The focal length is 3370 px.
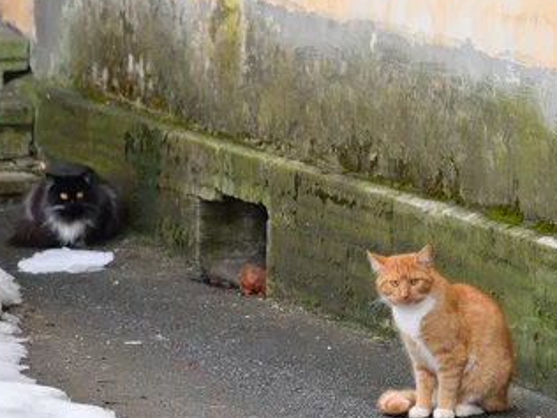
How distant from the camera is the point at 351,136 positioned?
47.3 ft

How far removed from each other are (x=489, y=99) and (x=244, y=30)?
3.21 metres

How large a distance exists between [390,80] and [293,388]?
1.85 meters

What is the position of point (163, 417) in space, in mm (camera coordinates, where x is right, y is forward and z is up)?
(-405, 11819, -729)

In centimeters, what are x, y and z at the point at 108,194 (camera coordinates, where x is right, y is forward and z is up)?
(-89, 1764, 7)

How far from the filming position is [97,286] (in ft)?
52.4

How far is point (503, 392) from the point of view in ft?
38.5

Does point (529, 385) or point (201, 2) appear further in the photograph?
point (201, 2)

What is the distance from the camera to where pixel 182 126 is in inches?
671

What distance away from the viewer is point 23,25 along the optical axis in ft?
67.5

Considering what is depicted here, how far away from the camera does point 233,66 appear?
16036mm

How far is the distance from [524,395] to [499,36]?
1.38 meters

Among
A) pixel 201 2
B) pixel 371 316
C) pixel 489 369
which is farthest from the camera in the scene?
pixel 201 2

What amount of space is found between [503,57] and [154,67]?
5.13 m

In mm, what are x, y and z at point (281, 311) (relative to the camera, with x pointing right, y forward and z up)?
(12, 15027, -456)

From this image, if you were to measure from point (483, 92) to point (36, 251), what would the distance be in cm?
498

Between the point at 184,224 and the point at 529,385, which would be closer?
the point at 529,385

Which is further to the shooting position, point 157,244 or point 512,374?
point 157,244

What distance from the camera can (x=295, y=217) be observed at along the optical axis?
1500 cm

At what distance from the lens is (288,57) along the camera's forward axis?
15.2 metres

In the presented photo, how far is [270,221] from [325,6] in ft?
3.88

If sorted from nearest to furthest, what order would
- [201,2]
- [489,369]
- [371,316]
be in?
1. [489,369]
2. [371,316]
3. [201,2]

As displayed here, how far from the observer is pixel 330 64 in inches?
575
